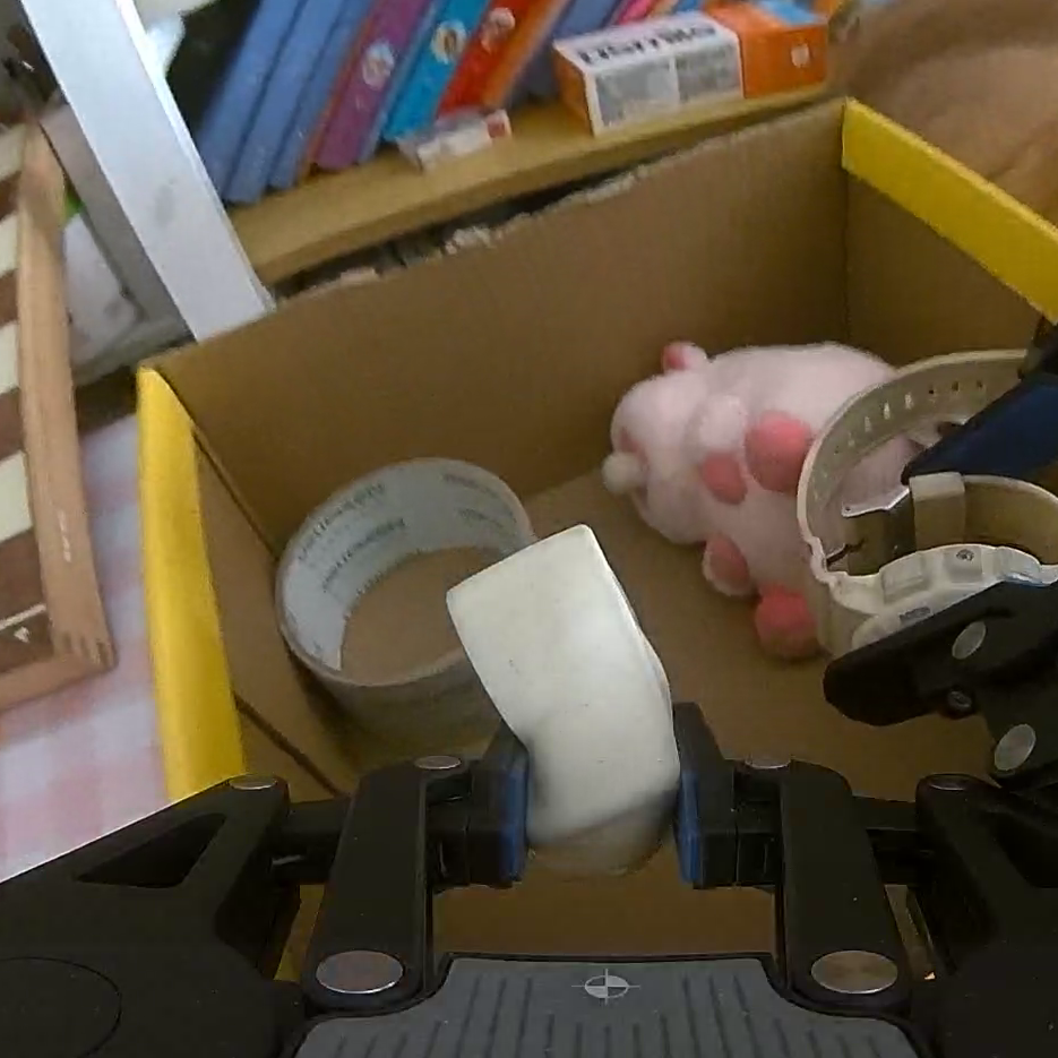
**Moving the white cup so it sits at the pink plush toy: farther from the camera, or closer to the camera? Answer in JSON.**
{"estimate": "farther"}

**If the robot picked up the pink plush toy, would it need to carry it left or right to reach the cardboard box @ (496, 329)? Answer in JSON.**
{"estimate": "left"}

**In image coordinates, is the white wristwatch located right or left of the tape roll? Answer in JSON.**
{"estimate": "right"}

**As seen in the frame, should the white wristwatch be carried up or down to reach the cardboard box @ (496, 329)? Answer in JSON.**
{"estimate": "up"}

